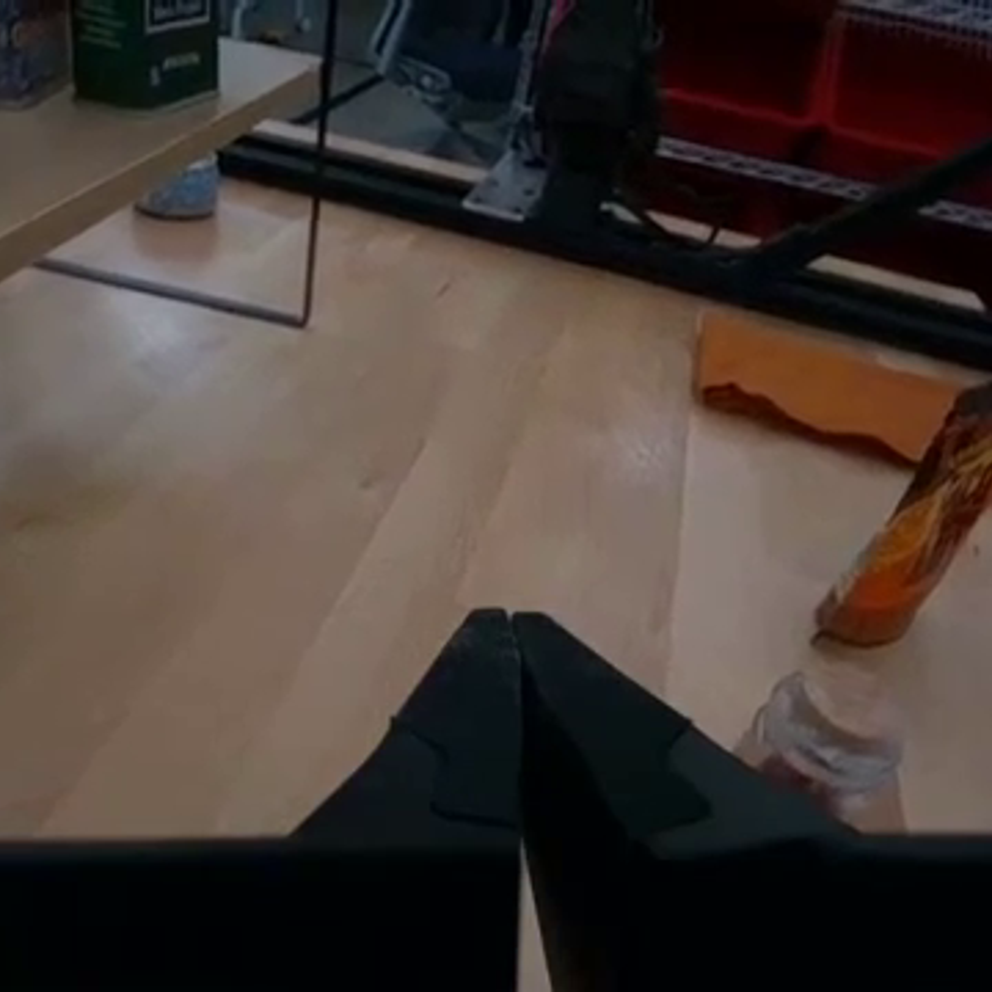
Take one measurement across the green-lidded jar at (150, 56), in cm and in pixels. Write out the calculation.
Actual span ≈ 5.2 cm
Edges: (75, 56), (216, 56)
Span in pixels = 216 − 75 = 141 px
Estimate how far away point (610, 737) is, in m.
0.073
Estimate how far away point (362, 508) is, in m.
0.387
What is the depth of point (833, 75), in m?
1.805
